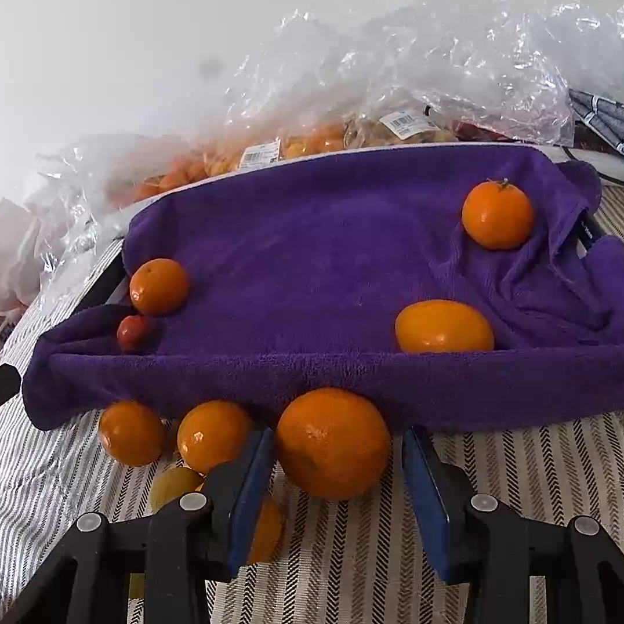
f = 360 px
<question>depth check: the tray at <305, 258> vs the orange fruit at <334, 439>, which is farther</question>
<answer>the tray</answer>
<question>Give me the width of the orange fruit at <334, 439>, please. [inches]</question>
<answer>~1.5 inches</answer>
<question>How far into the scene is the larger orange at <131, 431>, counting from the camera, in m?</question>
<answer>~0.137 meters</answer>
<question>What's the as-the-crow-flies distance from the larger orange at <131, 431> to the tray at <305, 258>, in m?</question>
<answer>~0.145 meters</answer>
